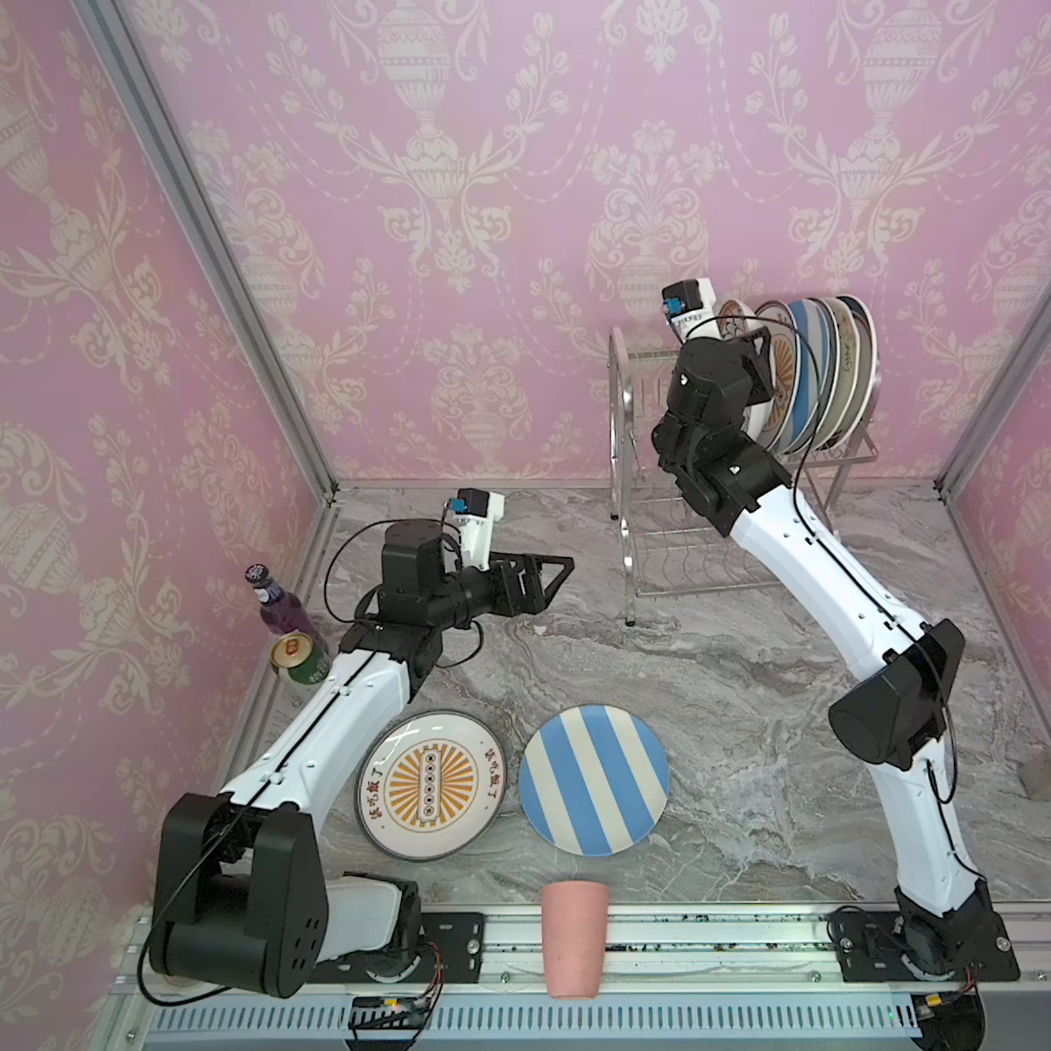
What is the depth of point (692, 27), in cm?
72.8
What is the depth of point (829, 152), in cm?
82.6
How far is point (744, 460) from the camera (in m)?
0.614
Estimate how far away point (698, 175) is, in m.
0.847
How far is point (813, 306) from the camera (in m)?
0.800
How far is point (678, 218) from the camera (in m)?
0.892
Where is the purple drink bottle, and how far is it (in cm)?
(282, 611), 89.3 cm
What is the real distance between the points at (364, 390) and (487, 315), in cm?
27.0
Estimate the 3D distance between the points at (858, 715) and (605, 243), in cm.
70.7
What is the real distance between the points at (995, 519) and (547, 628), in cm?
80.8
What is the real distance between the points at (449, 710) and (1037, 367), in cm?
105.3
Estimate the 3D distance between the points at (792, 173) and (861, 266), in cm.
17.9
